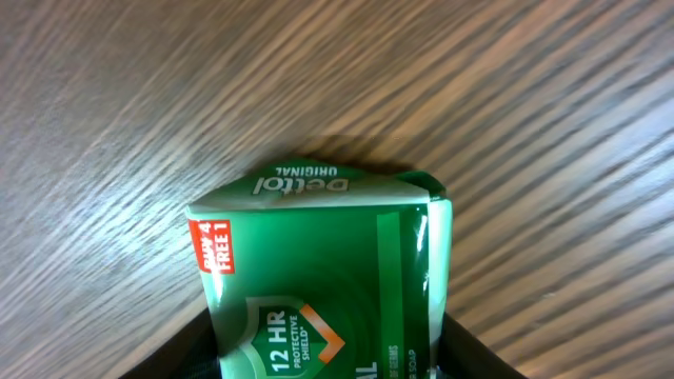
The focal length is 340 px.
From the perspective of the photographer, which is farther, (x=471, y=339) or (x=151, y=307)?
(x=151, y=307)

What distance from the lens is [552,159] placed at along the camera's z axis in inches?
3.18

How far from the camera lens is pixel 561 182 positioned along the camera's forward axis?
0.268ft

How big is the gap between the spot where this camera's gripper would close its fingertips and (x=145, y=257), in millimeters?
62

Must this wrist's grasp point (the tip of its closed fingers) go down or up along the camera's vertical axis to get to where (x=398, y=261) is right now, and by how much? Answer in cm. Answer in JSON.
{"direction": "up", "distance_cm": 2.1}

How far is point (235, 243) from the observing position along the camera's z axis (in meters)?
0.066

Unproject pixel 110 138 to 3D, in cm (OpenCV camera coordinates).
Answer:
(-6.6, -1.5, 10.0)

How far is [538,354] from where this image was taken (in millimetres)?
94

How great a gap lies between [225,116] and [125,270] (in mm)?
63

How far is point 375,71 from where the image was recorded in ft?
0.271

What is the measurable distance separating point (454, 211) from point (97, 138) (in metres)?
0.104

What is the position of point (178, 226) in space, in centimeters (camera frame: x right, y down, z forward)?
(-4.7, 1.2, 10.3)

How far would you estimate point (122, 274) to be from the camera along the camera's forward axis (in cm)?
11.2

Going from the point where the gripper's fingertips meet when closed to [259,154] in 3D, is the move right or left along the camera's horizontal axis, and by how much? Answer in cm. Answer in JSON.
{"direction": "left", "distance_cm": 2.0}

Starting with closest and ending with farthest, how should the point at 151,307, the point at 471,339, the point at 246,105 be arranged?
the point at 471,339 → the point at 246,105 → the point at 151,307

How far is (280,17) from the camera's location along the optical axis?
8.3 centimetres

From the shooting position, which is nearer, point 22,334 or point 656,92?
point 656,92

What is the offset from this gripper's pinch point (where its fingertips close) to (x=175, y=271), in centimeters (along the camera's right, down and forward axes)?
(-5.0, -0.9, 1.3)

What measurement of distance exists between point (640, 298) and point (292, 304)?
0.087 metres

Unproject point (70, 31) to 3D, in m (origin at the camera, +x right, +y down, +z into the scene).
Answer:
(-0.073, -0.043, 0.093)

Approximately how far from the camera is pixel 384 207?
0.063m

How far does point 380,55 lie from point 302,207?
4.3cm

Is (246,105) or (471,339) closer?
(471,339)

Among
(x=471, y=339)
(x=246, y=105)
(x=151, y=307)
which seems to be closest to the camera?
(x=471, y=339)

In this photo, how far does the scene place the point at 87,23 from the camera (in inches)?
3.62

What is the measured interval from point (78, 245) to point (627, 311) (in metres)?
0.162

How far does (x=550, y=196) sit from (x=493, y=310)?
0.034 meters
